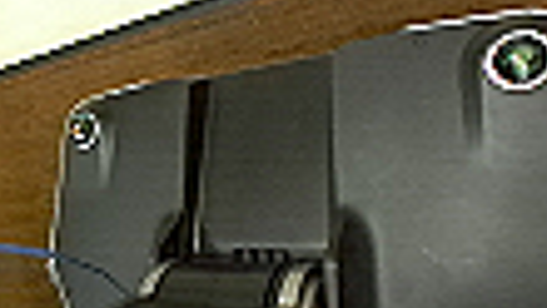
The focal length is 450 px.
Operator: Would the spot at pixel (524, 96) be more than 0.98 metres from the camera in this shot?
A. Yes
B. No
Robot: B.
